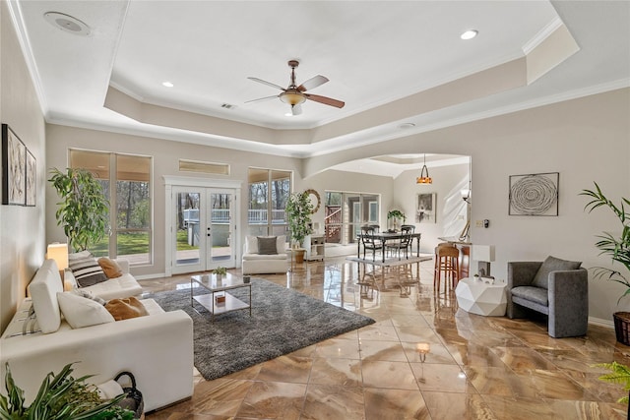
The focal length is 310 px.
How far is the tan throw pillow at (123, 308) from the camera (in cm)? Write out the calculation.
Endpoints: (107, 311), (143, 305)
Real size ≈ 30.0 cm
Size in the image = √((143 - 107)² + (311 - 305)²) = 36 px
Distance = focal length · real size / size in the image = 310 · 30.0 / 36 = 258.3 cm
